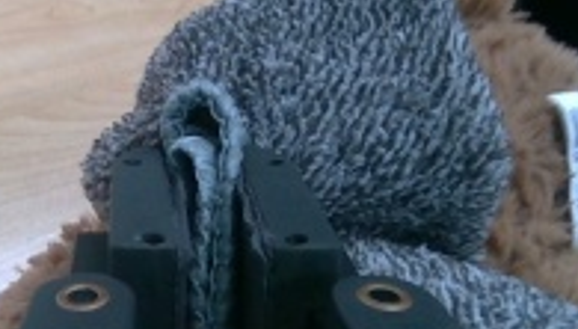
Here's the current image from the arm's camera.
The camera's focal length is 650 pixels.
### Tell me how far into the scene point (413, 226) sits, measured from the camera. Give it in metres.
Approx. 0.144 m.

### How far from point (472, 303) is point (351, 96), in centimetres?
Approx. 4.5 cm.

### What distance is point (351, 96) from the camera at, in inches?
Approx. 5.3 in.

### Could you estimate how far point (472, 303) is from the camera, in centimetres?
Approx. 12.2 cm.

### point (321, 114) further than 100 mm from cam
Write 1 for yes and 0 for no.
1

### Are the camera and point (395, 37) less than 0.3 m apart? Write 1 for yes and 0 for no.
1

